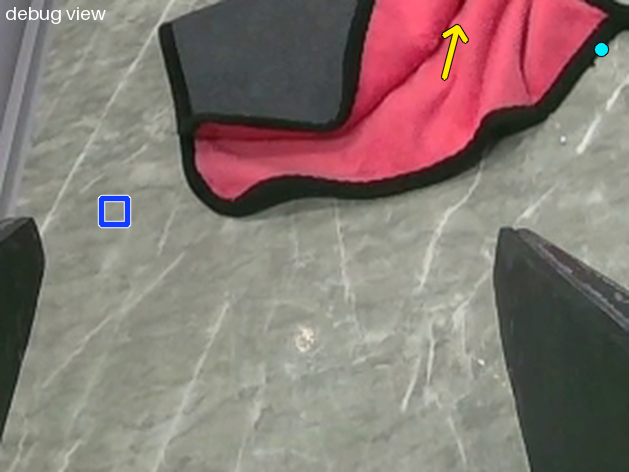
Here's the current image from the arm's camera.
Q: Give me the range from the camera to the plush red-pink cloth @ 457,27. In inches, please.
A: 18.1
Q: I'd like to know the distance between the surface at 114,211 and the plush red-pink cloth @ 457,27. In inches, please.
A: 8.4
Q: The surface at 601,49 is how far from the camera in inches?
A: 17.3
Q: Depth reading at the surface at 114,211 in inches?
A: 18.6
